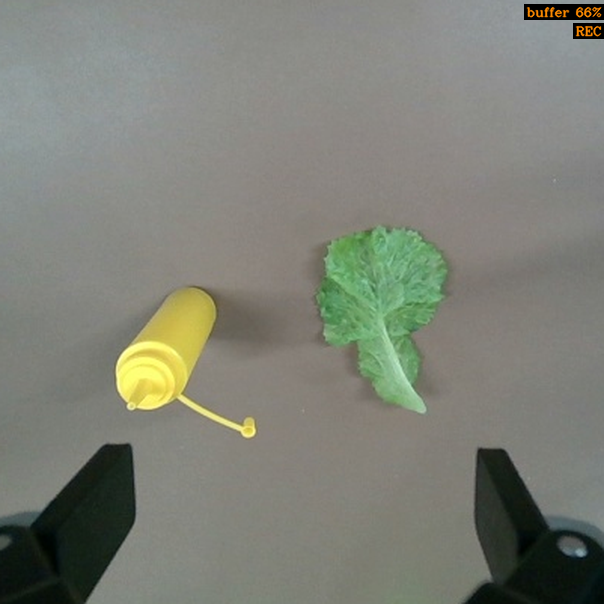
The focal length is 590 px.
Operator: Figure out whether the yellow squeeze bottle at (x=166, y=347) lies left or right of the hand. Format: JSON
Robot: {"result": "left"}
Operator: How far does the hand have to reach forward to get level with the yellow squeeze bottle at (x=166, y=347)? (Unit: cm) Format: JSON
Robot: {"result_cm": 22.6}
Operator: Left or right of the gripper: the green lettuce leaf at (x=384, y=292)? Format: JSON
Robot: {"result": "right"}
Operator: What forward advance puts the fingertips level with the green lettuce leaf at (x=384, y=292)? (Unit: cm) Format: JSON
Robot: {"result_cm": 35.0}
